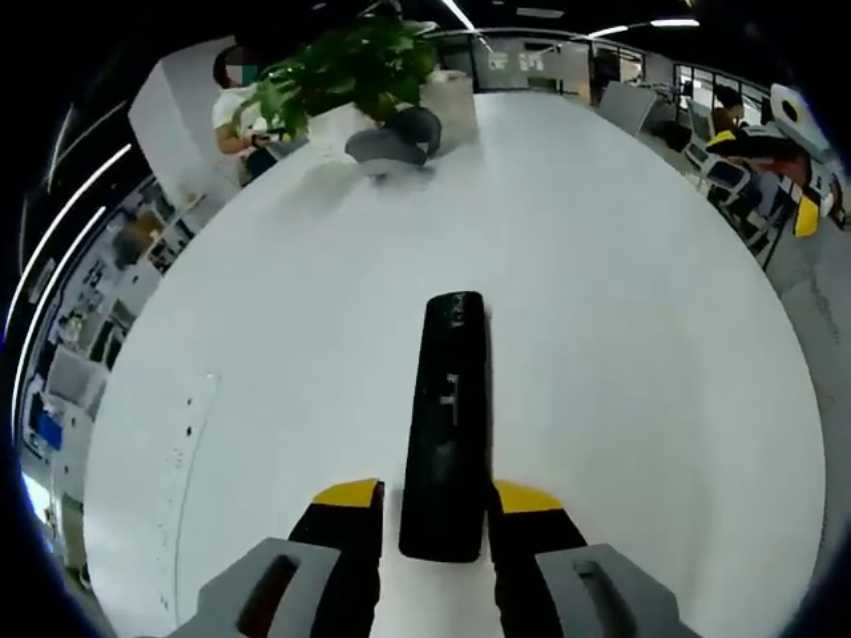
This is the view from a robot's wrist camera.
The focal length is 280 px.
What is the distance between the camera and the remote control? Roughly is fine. It's roughly 5 in from the lens.
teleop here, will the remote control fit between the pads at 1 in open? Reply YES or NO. NO.
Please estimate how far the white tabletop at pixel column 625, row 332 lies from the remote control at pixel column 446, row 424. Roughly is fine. Around 6 in, point to point.
